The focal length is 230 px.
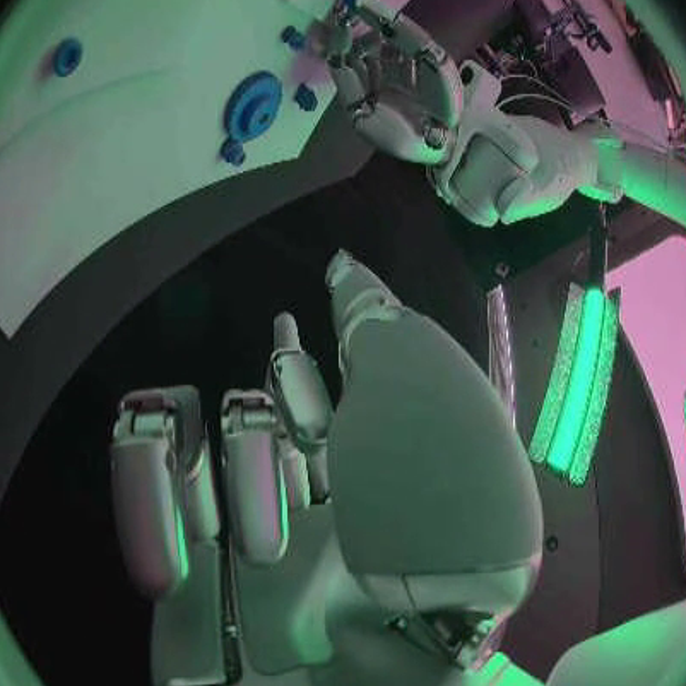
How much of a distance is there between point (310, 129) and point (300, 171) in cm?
11.8

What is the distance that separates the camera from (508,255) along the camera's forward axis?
235.9 centimetres

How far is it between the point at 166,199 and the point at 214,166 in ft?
0.19

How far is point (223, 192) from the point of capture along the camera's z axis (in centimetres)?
25.7

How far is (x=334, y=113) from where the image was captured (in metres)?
0.30

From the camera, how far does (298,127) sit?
26.6cm

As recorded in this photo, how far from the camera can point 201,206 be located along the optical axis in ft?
0.78

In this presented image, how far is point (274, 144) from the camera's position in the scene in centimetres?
25.6

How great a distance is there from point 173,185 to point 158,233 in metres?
0.06

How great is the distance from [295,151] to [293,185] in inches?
4.85

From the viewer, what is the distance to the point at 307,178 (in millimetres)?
459

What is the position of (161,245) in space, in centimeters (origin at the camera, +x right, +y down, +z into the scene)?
(-21.1, -9.6, 21.6)

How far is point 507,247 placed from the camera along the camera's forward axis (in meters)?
2.33

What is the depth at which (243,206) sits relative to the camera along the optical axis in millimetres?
334

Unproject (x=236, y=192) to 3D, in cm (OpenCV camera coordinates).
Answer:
(-14.9, -17.3, 28.6)

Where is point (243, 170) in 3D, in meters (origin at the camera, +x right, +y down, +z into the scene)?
(-0.125, -0.177, 0.251)
